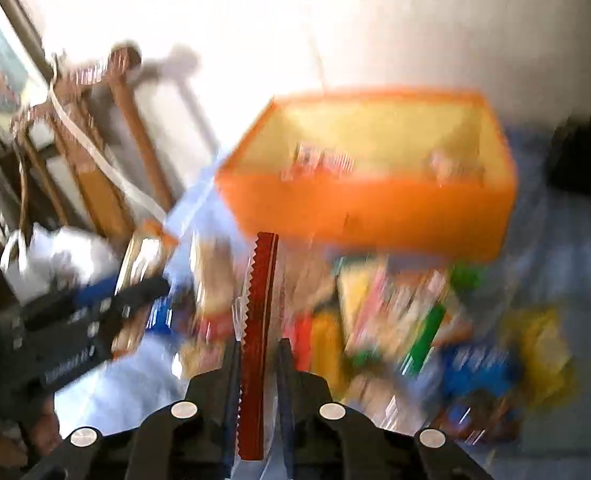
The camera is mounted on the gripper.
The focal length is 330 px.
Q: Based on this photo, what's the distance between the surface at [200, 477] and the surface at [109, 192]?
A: 0.805 meters
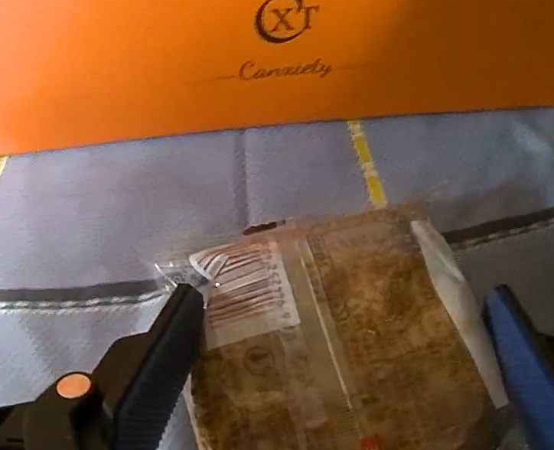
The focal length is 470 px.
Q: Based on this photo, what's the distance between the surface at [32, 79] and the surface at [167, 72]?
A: 0.053 meters
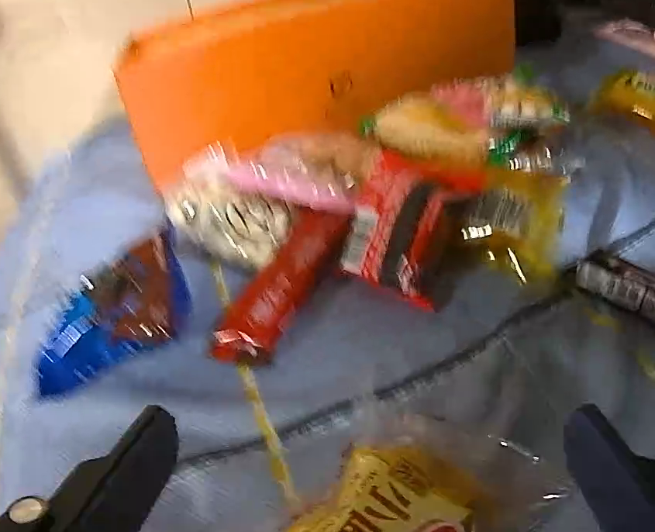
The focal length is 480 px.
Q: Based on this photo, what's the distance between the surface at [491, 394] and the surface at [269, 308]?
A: 0.107 meters
